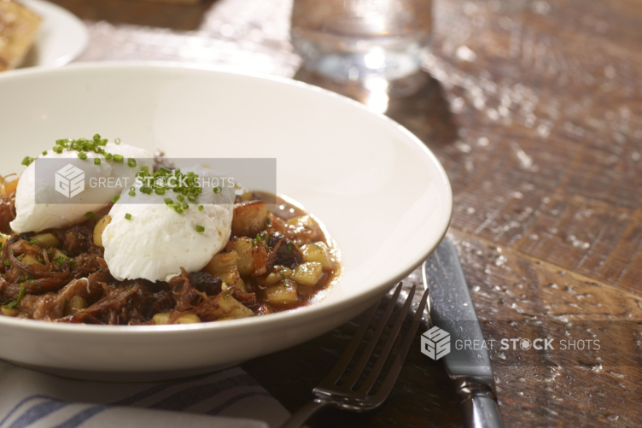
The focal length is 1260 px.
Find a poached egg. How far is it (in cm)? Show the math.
Location: (72, 185)
Edges: (9, 225), (150, 155)
Apparent span = √((150 − 9)² + (225 − 155)²) = 157 px
Physical span ≈ 6.1 cm
Depth = focal length × physical span ÷ apparent span = 1260 × 6.1 ÷ 157 = 49.0 cm
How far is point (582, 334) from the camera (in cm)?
48.7
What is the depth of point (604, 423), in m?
0.451
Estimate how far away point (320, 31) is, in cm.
63.9
